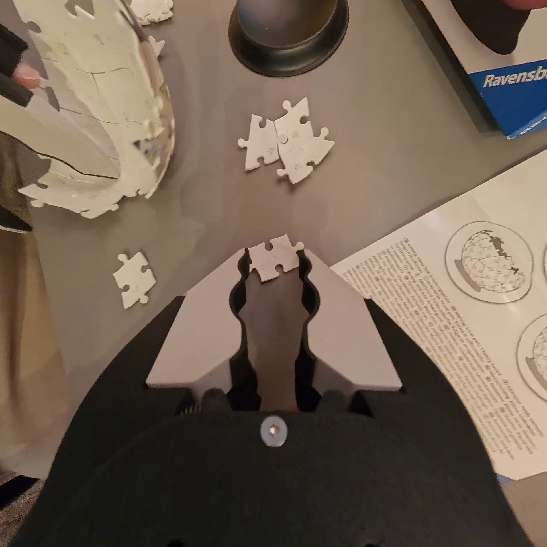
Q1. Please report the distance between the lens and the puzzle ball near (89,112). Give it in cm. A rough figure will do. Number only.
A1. 16

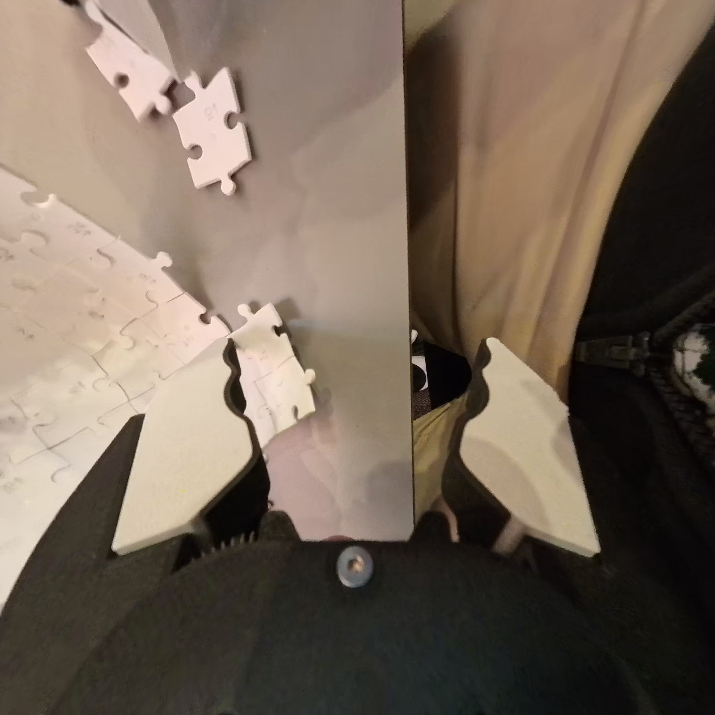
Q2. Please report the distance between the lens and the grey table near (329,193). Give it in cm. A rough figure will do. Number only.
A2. 12

